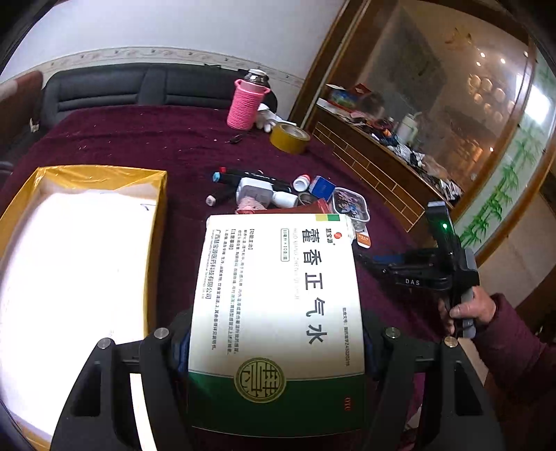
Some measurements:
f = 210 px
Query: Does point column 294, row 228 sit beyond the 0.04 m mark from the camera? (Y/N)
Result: Y
